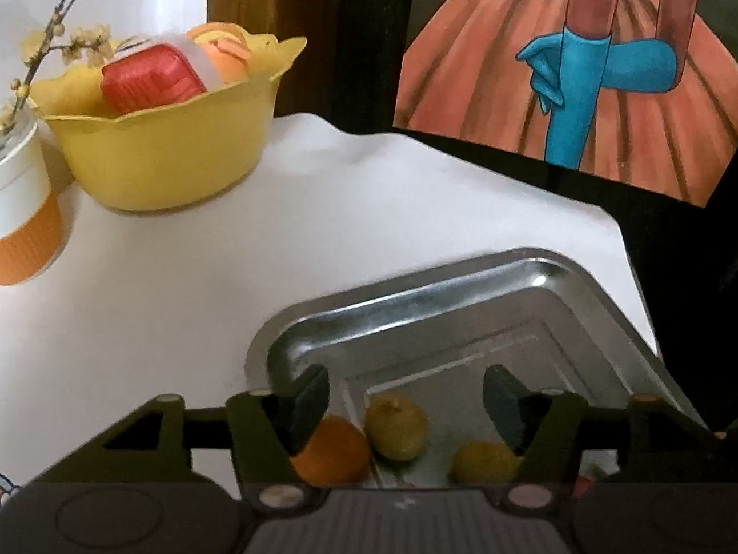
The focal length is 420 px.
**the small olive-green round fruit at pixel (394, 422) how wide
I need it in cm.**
I'd estimate 2.7 cm.

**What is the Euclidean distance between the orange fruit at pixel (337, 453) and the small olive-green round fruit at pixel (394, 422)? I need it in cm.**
Straight line: 2.7 cm.

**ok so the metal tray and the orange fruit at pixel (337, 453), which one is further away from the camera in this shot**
The metal tray is deeper.

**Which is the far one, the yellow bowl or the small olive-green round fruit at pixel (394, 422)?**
The yellow bowl.

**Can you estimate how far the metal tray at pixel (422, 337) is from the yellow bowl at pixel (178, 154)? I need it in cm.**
Around 18.0 cm, point to point.

